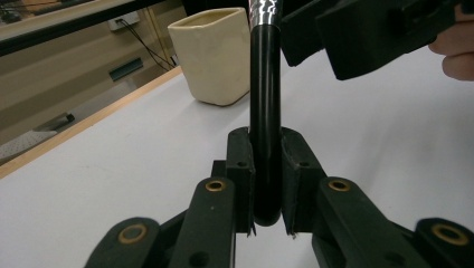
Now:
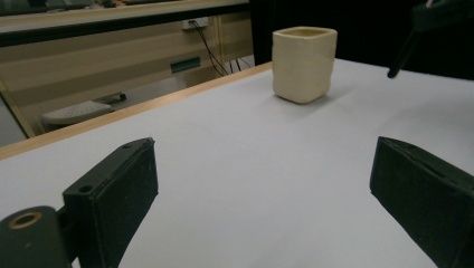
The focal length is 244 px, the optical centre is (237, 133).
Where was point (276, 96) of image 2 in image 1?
[198, 101]
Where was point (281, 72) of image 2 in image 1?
[191, 72]
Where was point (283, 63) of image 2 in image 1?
[189, 61]
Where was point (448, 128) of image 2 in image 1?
[392, 104]
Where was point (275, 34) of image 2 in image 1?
[169, 27]
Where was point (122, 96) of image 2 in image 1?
[69, 117]
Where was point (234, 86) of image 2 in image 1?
[151, 96]
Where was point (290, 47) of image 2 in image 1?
[188, 41]
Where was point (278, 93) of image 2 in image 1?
[198, 97]
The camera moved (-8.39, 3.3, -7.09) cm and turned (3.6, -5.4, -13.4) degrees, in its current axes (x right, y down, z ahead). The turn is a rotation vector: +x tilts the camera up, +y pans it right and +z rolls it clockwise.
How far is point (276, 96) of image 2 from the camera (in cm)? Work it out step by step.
In image 1: (198, 101)
Lens distortion: small
Corrected for the turn = (198, 101) rotated by (-3.6, 5.4, 13.4) degrees = (228, 111)
Shift in x = 228 - 276 = -48 px
Pixels from centre = 228 - 237 = -9 px
Depth = (focal length * move right - pixels from centre * move ahead) / shift = (244 * (-8.39) - (-9) * (-7.09)) / (-48) = (-2047.16 - 63.81) / (-48) = -2110.97 / (-48) = 44.0 cm
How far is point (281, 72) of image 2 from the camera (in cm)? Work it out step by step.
In image 1: (191, 72)
Lens distortion: small
Corrected for the turn = (191, 72) rotated by (-3.6, 5.4, 13.4) degrees = (228, 82)
Shift in x = 228 - 281 = -53 px
Pixels from centre = 228 - 237 = -9 px
Depth = (focal length * move right - pixels from centre * move ahead) / shift = (244 * (-8.39) - (-9) * (-7.09)) / (-53) = (-2047.16 - 63.81) / (-53) = -2110.97 / (-53) = 39.8 cm
